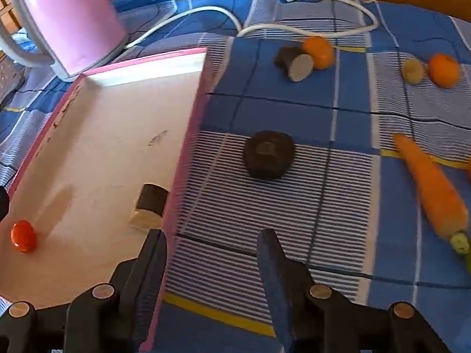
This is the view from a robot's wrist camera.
> Which way in the image, up or down, should the robot move the pink kettle to put it at the carrot?
down
> From the camera's point of view, does the carrot need to move closer or farther to get to the pink kettle?
farther
> To reach the dark round fruit near (269, 154), which way would the carrot need to slide across the image, right or left?
left
> Considering only horizontal position, should the pink kettle be moved right or left to be centred in the frame?
right
> Seen from the camera, does the dark round fruit near (269, 154) have to move closer or farther to get over to the pink kettle?
farther
> The dark round fruit near (269, 154) is fixed in place; which horizontal direction should the pink-rimmed white tray near (192, 123) be shifted to reach it?
right
> Moving the red tomato near (23, 236) toward the carrot: is that a move to the left or to the right in this view?
right
